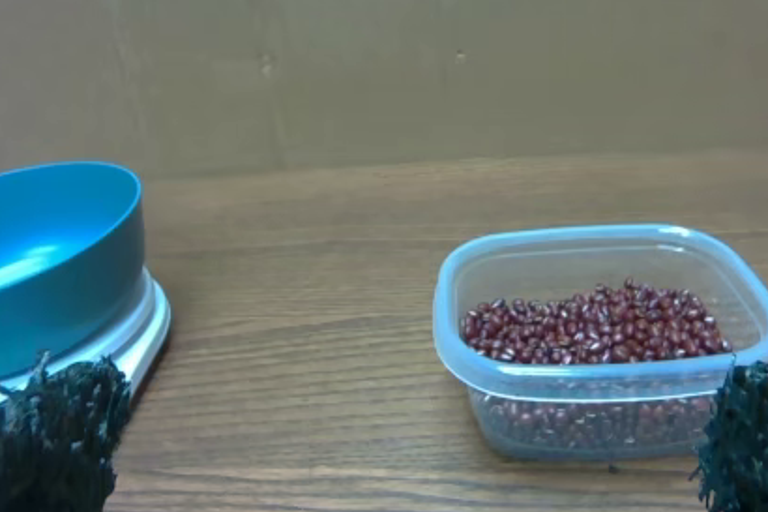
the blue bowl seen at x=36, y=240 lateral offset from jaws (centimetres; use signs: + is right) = -27.3
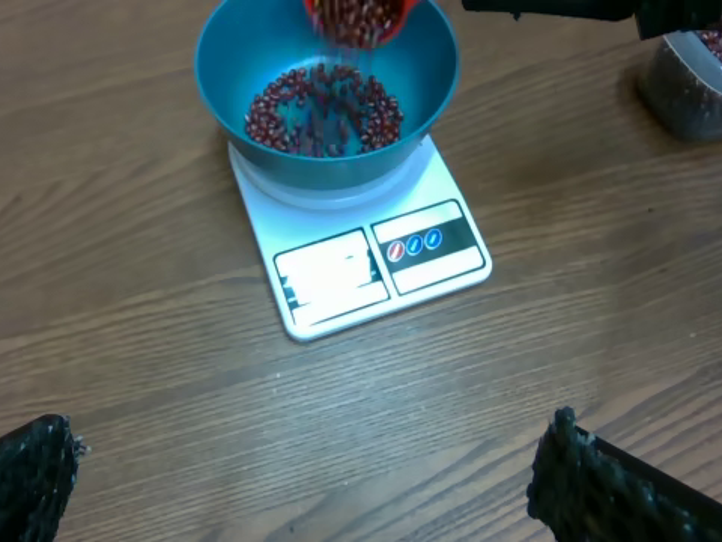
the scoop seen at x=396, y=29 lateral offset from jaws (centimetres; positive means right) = +4.9
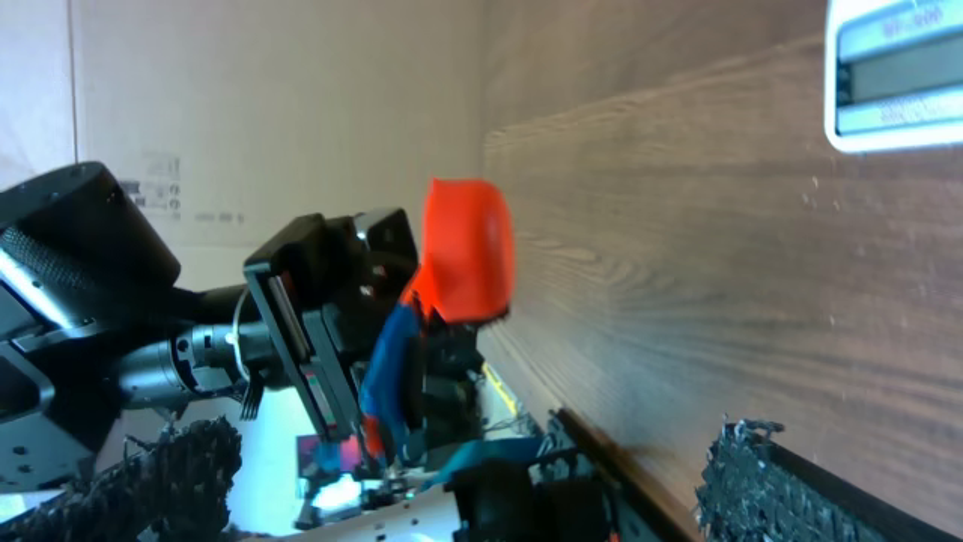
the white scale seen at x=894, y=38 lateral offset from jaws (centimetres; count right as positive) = +19.2
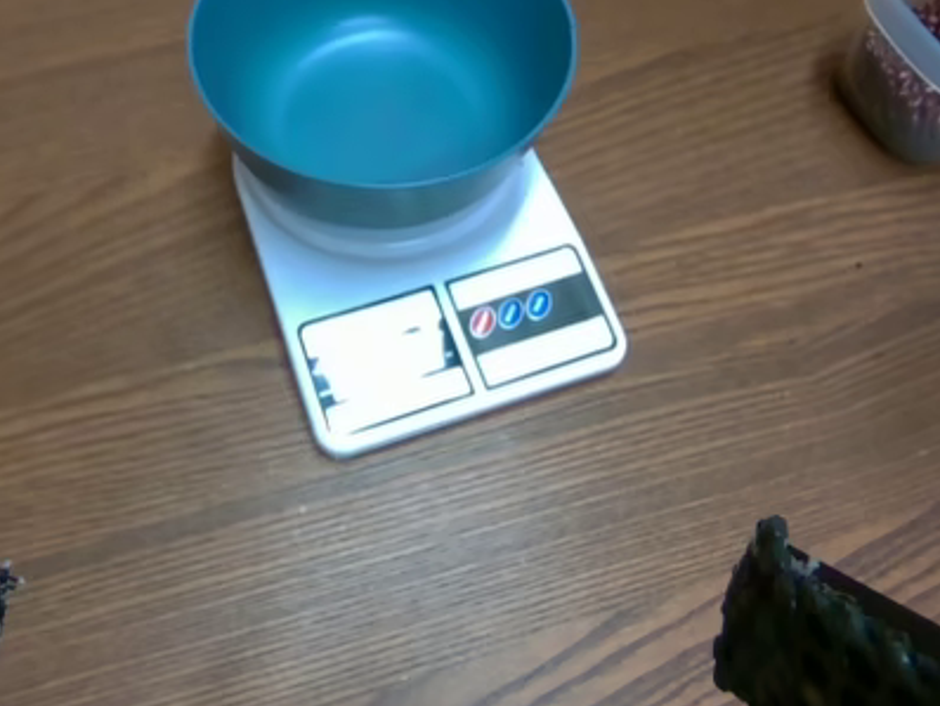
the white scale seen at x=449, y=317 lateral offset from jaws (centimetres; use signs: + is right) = +3.5
